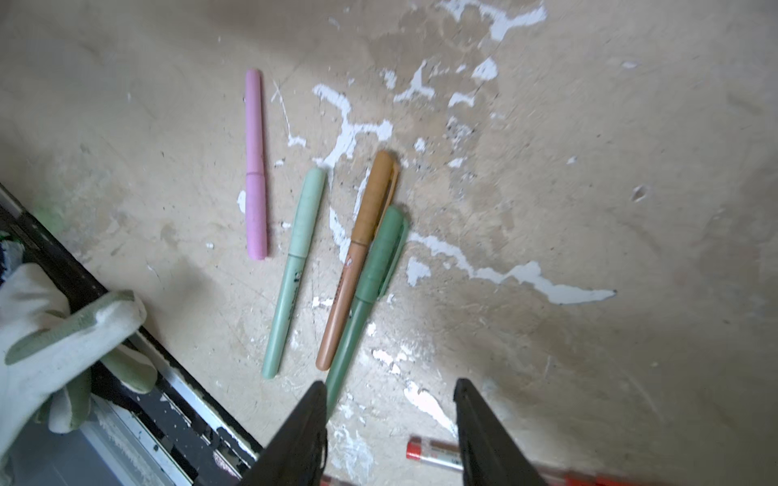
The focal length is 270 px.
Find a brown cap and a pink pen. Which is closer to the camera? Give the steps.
Brown cap: at (377, 197), depth ~ 17.3 cm
Pink pen: at (256, 165), depth ~ 19.8 cm
Comparison: 17.3 < 19.8
Answer: brown cap
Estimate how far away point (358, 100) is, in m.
0.19
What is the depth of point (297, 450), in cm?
6.6
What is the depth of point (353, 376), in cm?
17.8
